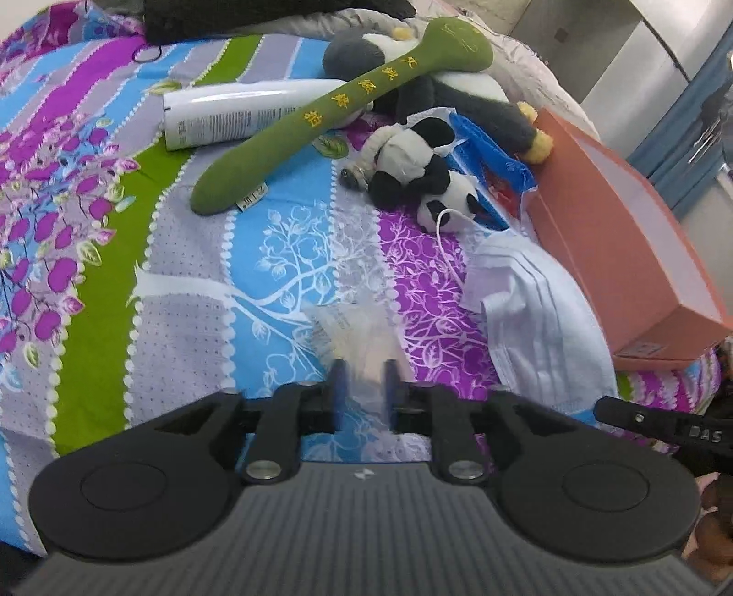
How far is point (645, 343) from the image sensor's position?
0.24 m

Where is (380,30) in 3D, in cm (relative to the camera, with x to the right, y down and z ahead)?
(2.7, -45.6, 48.0)

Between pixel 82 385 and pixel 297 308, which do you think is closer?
pixel 82 385

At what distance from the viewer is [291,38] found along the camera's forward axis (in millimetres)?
444

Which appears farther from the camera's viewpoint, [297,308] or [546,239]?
[546,239]

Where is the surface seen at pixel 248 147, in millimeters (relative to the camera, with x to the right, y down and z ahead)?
(-93, -113, 247)

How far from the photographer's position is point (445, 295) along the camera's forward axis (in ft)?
0.89

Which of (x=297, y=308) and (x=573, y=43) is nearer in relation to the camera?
(x=297, y=308)

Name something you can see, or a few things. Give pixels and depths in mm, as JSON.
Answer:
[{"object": "mask", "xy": [540, 311], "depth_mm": 202}, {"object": "white tube", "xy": [238, 115], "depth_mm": 272}, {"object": "grey penguin plush", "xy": [458, 91], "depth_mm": 355}, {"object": "green plush stick", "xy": [320, 115], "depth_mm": 272}, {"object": "panda plush", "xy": [412, 169], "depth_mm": 285}, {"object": "orange box", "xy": [641, 238], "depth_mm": 240}]

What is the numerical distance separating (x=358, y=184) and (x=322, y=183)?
0.03m

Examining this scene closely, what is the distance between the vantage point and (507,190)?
1.158 ft

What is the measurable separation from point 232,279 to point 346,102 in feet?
0.63

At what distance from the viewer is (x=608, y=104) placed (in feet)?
4.84

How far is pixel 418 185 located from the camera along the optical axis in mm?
288

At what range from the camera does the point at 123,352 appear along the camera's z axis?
0.16 metres

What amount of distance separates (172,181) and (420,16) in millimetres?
892

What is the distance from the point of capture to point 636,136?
166.0 cm

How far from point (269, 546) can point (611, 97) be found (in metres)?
2.37
